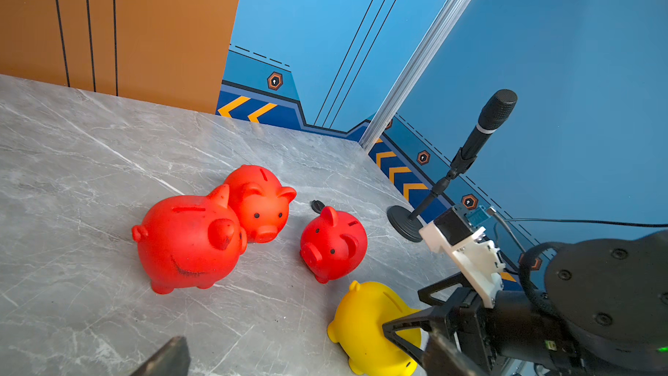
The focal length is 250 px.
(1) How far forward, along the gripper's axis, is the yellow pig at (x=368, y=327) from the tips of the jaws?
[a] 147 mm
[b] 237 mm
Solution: [a]
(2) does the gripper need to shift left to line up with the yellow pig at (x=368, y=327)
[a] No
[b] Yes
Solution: [a]
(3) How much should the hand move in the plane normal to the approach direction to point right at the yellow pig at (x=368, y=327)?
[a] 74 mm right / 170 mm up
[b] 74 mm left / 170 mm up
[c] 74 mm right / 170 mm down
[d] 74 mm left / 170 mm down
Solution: [c]
